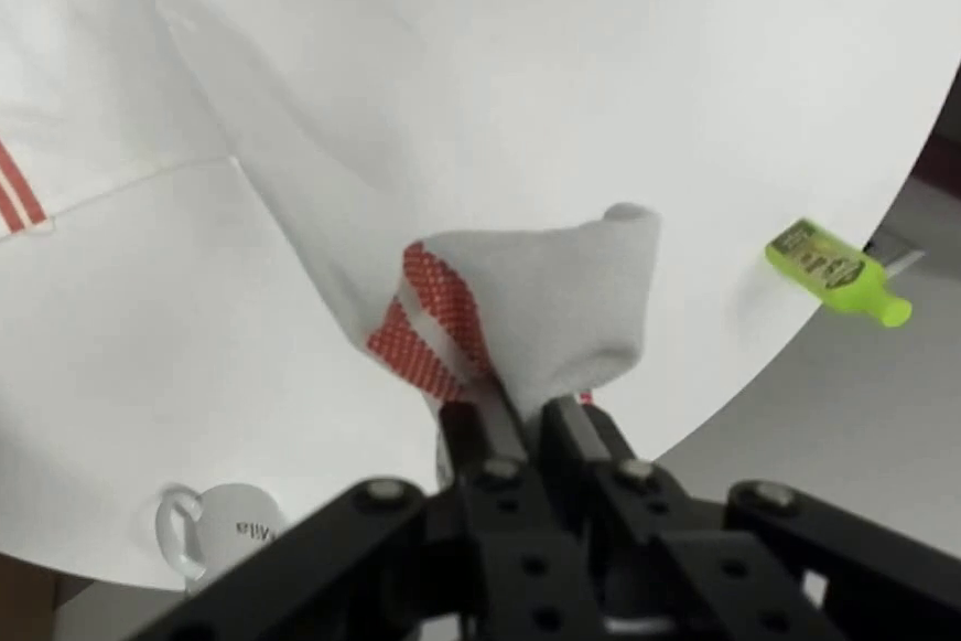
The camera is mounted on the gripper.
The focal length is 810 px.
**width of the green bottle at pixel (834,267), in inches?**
The green bottle at pixel (834,267) measures 1.9in across.

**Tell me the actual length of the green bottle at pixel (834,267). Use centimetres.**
Measured end to end, the green bottle at pixel (834,267) is approximately 11.6cm.

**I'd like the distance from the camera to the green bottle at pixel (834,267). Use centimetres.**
The green bottle at pixel (834,267) appears at a camera distance of 61.1cm.

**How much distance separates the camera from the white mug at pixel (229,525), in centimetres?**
The range from the camera to the white mug at pixel (229,525) is 65.6cm.

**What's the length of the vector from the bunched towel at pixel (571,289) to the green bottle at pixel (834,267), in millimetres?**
In the real scene, the bunched towel at pixel (571,289) and the green bottle at pixel (834,267) are separated by 543mm, point to point.

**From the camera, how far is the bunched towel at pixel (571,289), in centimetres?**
The depth of the bunched towel at pixel (571,289) is 16.7cm.

